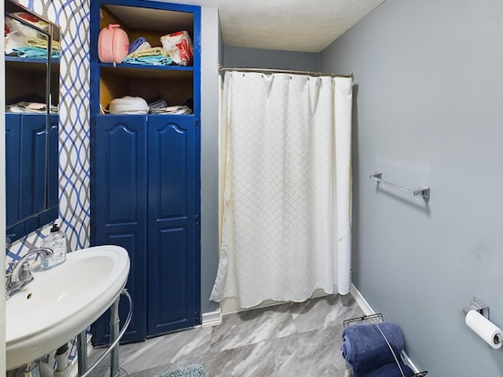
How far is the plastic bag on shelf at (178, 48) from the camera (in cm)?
188.8
